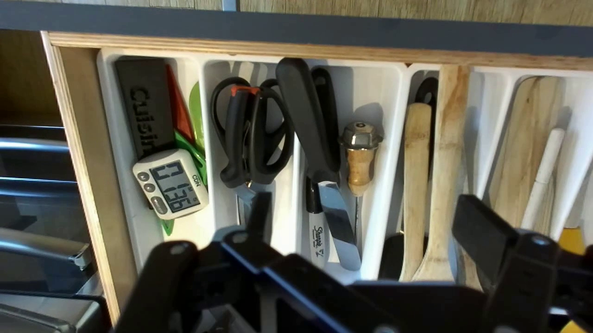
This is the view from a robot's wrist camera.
To fit around the timer at x=171, y=182, the fingers should spread 2.5 inches.
The camera depth at the wood-handled pick at x=361, y=162 is 13.8 inches.
Given the knife at x=299, y=116 and the timer at x=171, y=182, the farther one from the lens is the timer.
